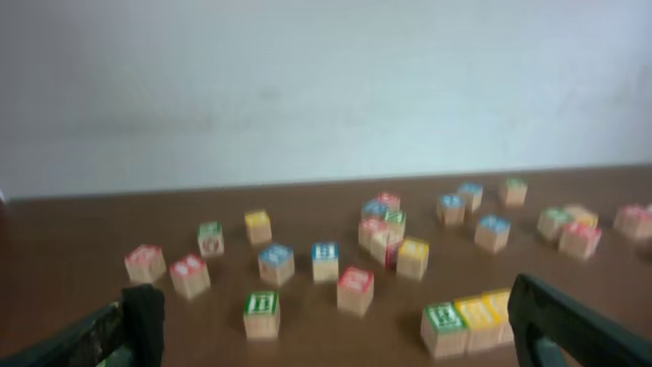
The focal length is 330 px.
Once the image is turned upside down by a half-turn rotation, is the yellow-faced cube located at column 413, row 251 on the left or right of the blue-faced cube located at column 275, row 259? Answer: Left.
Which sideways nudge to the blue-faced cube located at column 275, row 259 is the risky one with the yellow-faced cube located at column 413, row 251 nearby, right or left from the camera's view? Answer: Right.
